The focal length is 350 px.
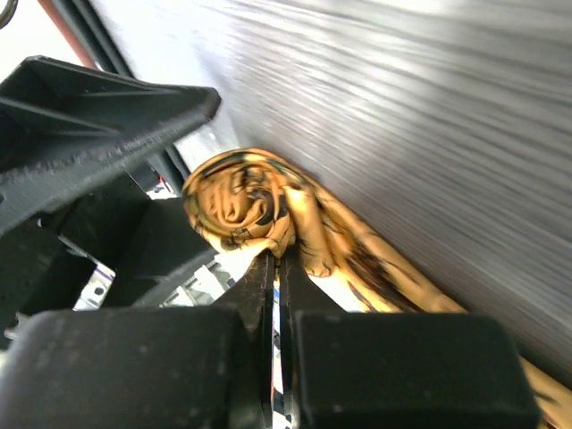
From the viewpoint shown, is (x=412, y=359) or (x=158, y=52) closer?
(x=412, y=359)

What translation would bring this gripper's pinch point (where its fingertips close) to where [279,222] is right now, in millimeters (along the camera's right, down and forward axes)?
(0, -15, -27)

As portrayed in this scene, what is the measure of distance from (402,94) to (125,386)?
0.208 feet

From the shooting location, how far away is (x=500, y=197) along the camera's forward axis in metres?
0.063

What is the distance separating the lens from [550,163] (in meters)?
0.052

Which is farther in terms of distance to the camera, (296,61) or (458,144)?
(296,61)

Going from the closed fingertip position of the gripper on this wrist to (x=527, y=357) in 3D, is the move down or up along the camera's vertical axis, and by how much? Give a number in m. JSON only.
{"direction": "down", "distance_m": 0.018}

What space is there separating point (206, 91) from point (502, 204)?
10.5 centimetres

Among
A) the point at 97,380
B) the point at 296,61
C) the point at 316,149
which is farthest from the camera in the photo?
the point at 316,149

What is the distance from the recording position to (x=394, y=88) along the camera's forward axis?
67mm

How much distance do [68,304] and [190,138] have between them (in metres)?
0.133

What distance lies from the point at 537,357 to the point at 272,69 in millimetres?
101

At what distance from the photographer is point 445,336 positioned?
0.107ft

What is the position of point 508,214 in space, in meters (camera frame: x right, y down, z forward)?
(0.041, 0.000, 0.064)

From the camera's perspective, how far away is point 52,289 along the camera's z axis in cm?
16.7

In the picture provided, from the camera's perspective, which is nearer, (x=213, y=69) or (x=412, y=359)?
(x=412, y=359)

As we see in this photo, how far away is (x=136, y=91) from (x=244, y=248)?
7.6 centimetres

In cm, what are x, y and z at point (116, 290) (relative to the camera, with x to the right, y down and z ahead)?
(-8.9, 3.9, 18.1)

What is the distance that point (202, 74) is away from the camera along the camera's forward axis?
14.9 centimetres

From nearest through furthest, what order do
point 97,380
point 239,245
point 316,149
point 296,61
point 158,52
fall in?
point 97,380 → point 296,61 → point 316,149 → point 239,245 → point 158,52

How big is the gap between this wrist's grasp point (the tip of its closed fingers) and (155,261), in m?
0.076

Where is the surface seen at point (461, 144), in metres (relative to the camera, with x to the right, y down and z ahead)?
(0.031, -0.013, 0.062)

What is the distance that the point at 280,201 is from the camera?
124 mm

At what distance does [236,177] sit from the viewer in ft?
0.453

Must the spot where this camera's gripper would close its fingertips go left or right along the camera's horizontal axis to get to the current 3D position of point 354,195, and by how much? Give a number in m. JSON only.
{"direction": "right", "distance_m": 0.023}

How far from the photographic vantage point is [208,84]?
151 millimetres
